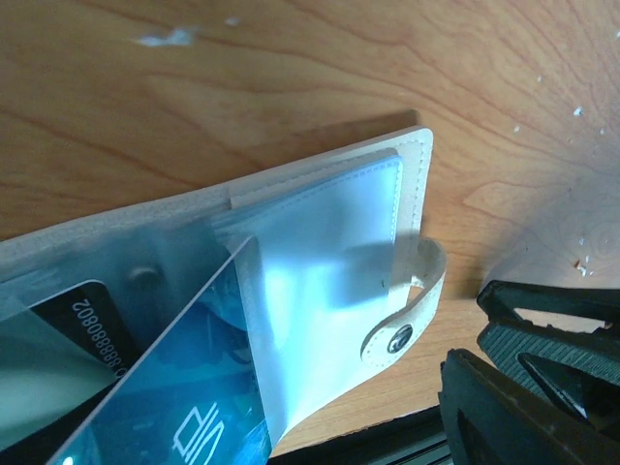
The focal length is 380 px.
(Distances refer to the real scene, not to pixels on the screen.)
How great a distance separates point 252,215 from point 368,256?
1.72 inches

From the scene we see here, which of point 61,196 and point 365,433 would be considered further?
point 365,433

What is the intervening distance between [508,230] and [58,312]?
0.546ft

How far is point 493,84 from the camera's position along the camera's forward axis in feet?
0.37

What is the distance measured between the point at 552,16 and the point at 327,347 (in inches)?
4.81

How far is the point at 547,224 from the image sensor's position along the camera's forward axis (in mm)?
186

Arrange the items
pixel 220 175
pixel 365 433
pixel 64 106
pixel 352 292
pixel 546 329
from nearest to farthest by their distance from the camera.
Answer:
1. pixel 64 106
2. pixel 220 175
3. pixel 352 292
4. pixel 546 329
5. pixel 365 433

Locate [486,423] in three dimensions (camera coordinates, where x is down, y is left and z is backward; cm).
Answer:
(3.6, -3.4, -7.2)

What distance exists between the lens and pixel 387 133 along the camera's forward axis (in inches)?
3.93

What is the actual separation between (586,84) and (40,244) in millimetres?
178

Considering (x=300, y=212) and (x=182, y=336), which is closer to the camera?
(x=182, y=336)

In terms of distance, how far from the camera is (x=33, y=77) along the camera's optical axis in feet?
0.19

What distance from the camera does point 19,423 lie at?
71 millimetres

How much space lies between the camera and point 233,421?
0.299ft

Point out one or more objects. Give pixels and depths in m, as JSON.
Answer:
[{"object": "black card", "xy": [77, 309], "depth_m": 0.071}, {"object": "blue credit card", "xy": [165, 408], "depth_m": 0.067}]

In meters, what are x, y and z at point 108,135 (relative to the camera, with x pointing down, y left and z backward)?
(-0.017, 0.035, -0.066)

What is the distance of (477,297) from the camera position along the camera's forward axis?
0.18m

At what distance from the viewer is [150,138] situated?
0.07 meters
